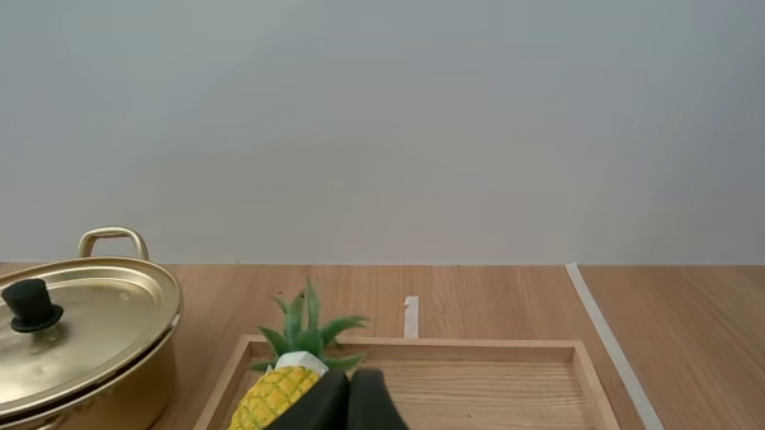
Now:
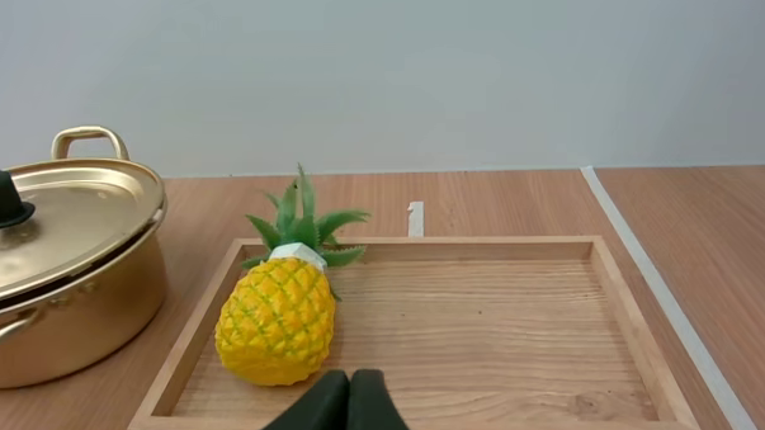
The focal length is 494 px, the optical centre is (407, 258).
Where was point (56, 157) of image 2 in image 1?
[81, 256]
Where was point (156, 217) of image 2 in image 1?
[174, 323]
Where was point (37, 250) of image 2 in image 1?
[64, 354]
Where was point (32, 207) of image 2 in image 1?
[60, 309]
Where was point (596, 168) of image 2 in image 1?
[580, 265]
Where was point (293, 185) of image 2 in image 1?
[301, 295]
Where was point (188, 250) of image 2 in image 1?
[196, 341]
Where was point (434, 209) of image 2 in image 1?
[428, 305]
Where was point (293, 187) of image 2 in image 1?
[301, 296]
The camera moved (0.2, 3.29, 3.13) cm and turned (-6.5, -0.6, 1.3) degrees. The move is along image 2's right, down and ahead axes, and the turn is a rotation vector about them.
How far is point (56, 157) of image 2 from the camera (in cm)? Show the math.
Same point in image 1: (81, 256)
Lens distortion: small
Corrected for the turn = (81, 256) rotated by (6.5, 0.6, -1.3) degrees = (86, 207)
Disparity in y = 207 − 157 = 50 px
Pixels from centre = 207 − 258 = -51 px
Depth = (focal length × move down − pixels from centre × move ahead) ÷ disparity = (494 × 3.29 − (-51) × 3.13) ÷ 50 = (1625.26 − (-159.63)) ÷ 50 = 1784.89 ÷ 50 = 35.7 cm
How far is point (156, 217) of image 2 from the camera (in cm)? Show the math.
Same point in image 1: (174, 323)
Lens distortion: small
Corrected for the turn = (174, 323) rotated by (6.5, 0.6, -1.3) degrees = (183, 272)
Disparity in y = 272 − 217 = 55 px
Pixels from centre = 272 − 258 = 14 px
Depth = (focal length × move down − pixels from centre × move ahead) ÷ disparity = (494 × 3.29 − 14 × 3.13) ÷ 55 = (1625.26 − 43.82) ÷ 55 = 1581.44 ÷ 55 = 28.8 cm
